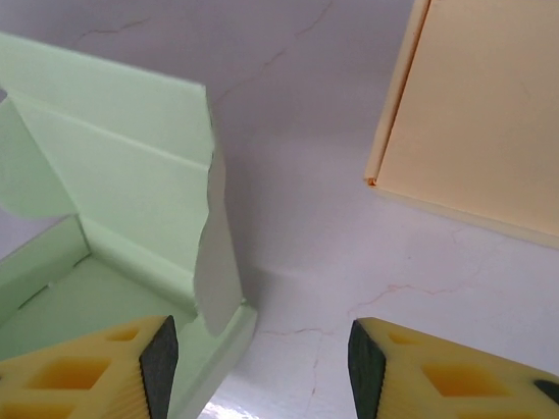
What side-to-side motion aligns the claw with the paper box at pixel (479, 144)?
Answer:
right: 98 millimetres
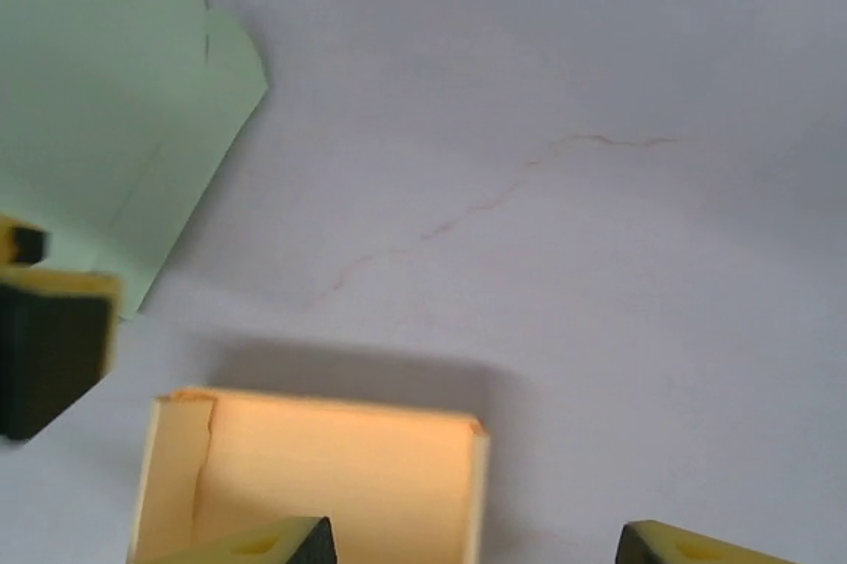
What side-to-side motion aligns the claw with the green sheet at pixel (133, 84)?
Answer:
left: 189 millimetres
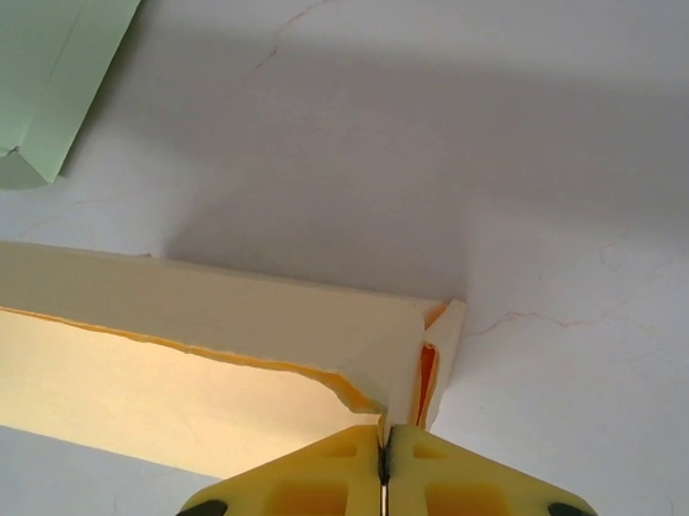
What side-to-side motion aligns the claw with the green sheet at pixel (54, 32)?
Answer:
left: 180 millimetres
